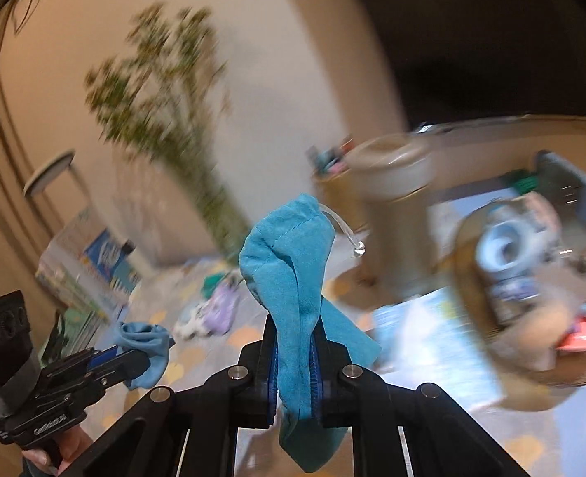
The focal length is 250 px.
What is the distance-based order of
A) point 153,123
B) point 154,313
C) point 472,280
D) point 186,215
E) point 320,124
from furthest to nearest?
point 186,215, point 154,313, point 320,124, point 153,123, point 472,280

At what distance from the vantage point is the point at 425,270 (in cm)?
22.8

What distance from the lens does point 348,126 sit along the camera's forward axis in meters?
0.43

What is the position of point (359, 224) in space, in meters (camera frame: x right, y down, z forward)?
(0.120, -0.026, 0.449)

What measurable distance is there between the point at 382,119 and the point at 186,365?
54.3cm

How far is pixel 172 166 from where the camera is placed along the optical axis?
1.404 feet

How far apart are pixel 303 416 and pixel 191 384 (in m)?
0.31

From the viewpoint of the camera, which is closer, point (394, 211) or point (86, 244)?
point (394, 211)

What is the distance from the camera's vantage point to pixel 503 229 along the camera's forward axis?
239 millimetres

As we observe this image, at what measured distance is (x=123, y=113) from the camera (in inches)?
13.57

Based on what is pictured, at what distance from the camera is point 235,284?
1.480 ft

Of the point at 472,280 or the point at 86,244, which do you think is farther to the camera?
the point at 86,244

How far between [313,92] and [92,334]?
788 millimetres

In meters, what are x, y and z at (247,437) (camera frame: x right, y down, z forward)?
(-0.052, 0.225, 0.220)

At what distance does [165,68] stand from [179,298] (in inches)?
18.18

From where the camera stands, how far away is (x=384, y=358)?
0.626ft

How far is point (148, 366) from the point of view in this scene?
12.7cm

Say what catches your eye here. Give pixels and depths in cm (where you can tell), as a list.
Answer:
- teal drawstring pouch [287,262]
- beige canister [390,179]: 17.9 cm
- light blue pack [432,344]: 17.9 cm
- round basket [535,295]
